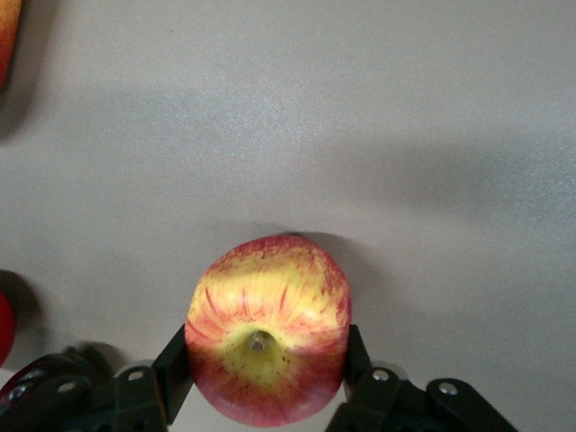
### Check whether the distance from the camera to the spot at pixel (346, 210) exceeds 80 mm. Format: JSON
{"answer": true}

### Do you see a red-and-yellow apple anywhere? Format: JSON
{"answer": true}

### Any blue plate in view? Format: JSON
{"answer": false}

